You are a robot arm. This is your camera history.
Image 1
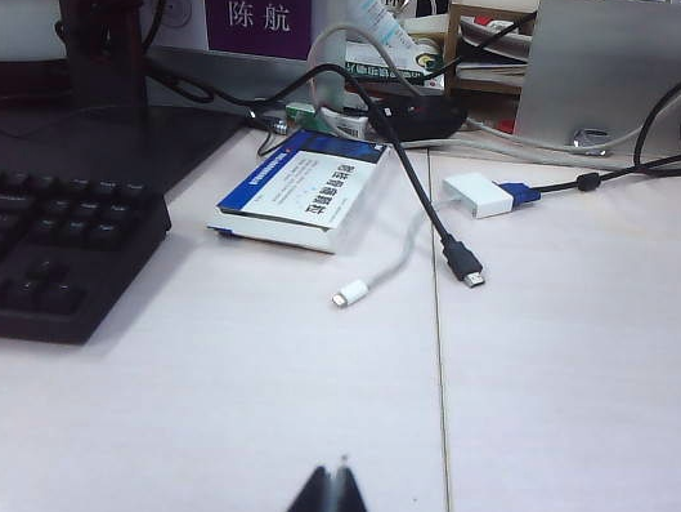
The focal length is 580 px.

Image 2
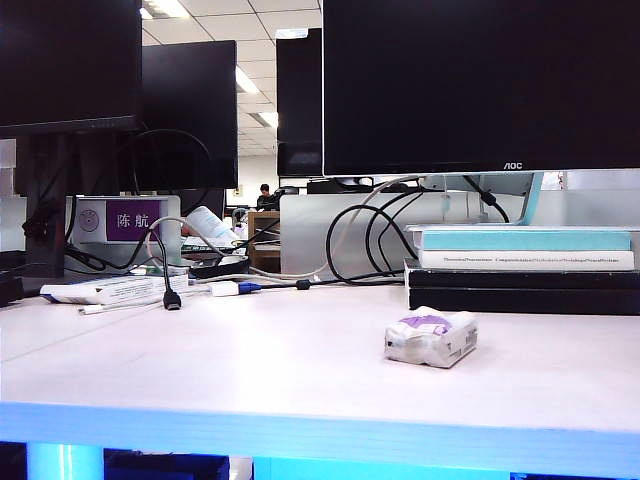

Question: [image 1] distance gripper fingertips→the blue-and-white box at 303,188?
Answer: The blue-and-white box at 303,188 is 39.4 cm away.

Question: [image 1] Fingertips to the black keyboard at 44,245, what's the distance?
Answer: Roughly 33.9 cm.

